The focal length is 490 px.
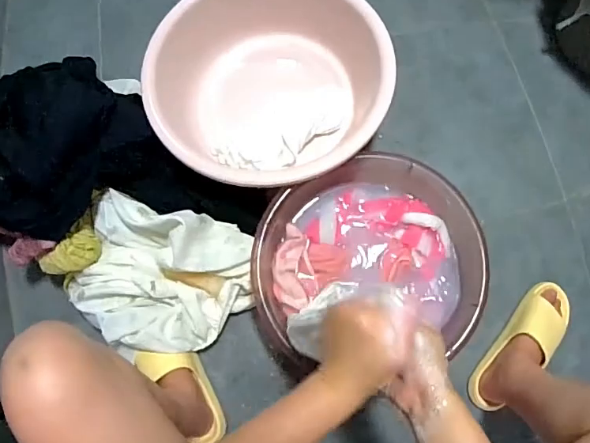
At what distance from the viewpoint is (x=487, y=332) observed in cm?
77.2

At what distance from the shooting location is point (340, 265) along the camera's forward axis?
0.74m

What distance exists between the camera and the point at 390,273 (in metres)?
0.74

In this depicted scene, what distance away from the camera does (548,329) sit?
72.2 centimetres

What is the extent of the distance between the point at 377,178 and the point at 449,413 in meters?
0.45

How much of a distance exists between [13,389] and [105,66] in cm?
70.7

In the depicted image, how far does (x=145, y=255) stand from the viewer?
28.60 inches

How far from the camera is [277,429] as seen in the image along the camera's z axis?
360 mm

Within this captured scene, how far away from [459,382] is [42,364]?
0.65 meters

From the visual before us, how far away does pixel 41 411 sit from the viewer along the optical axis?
1.059 ft

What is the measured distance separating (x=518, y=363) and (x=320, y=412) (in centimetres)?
44.2

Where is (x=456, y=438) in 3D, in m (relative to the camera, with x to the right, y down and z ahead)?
(0.135, 0.188, 0.374)

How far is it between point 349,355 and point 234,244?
39.6 centimetres

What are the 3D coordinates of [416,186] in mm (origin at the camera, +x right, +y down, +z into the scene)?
(190, -55, 748)

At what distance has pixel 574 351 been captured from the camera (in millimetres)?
809

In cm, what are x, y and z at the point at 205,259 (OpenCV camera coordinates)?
(-13.4, 5.6, 71.8)

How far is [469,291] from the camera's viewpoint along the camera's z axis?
2.288ft

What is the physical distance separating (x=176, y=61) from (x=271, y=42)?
16.7 centimetres
